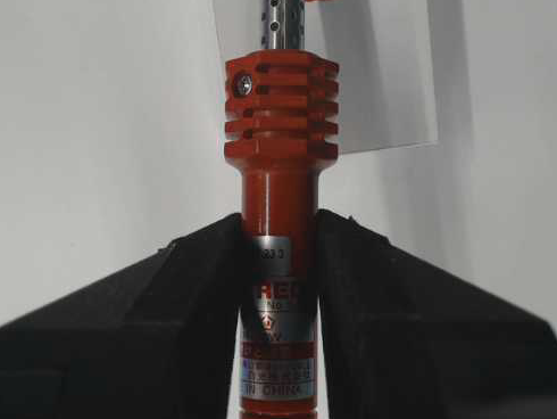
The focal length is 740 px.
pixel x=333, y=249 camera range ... 5.0 inches
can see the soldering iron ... yep
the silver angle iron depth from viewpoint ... no silver angle iron in this image
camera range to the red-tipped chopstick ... no red-tipped chopstick in this image
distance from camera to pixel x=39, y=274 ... 8.9 inches
